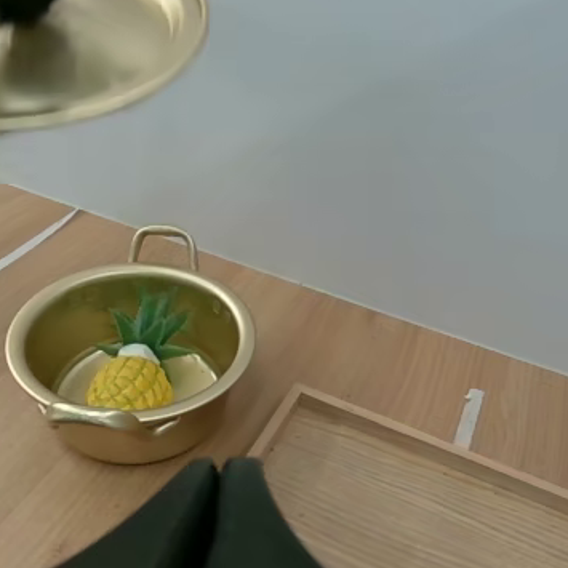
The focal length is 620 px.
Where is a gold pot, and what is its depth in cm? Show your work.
Position in the image: (56, 328)
Endpoints: (75, 273), (205, 438)
Size in pixels = √((205 − 75)² + (438 − 273)²) = 210 px
Actual size ≈ 16.0 cm
Distance = focal length × actual size / size in pixels = 620 × 16.0 / 210 = 47.2 cm
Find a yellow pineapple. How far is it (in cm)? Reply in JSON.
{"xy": [132, 383], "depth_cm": 40.3}
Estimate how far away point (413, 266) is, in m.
0.546
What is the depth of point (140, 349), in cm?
42.1
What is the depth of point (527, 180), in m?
0.462
